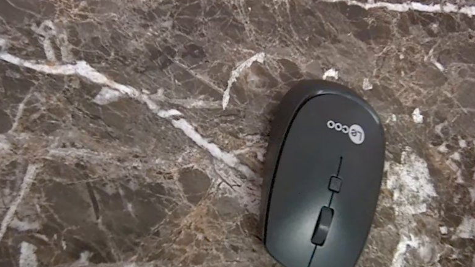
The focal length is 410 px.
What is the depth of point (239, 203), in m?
0.210
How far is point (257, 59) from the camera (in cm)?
23.4
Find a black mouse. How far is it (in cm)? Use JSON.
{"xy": [326, 143], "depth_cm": 19.8}
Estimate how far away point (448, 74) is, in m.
0.269
